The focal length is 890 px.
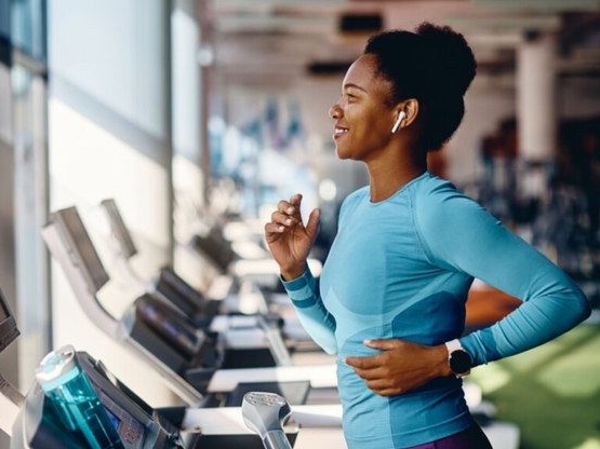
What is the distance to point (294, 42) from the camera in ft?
59.8

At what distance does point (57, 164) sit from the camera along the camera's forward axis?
15.1ft

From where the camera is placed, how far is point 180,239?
868 cm

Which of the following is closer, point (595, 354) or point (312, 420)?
point (312, 420)

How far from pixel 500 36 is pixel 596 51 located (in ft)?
16.0

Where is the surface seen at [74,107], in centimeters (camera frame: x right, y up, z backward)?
(-116, 60, -459)

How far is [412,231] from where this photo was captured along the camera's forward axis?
1.36 m

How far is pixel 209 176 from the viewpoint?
13447mm

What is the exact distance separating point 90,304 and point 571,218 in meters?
8.51

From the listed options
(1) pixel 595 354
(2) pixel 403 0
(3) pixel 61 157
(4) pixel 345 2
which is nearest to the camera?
(3) pixel 61 157

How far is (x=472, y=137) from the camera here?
1038 inches

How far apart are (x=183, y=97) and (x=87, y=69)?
5579 mm

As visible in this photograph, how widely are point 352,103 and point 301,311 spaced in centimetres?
39

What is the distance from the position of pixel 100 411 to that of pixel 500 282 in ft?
2.04

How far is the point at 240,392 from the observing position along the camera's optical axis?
2743 mm

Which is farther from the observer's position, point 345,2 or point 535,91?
point 535,91

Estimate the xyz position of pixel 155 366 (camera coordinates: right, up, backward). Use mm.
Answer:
(-455, -446, -2802)

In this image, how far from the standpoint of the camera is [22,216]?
15.3 ft

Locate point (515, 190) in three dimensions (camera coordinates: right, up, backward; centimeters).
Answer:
(375, 59, -1552)

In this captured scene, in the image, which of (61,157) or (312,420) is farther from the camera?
(61,157)

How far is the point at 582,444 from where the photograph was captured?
171 inches

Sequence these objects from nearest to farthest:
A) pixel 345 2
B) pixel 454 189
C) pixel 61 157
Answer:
1. pixel 454 189
2. pixel 61 157
3. pixel 345 2

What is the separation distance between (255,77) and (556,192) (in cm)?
1446
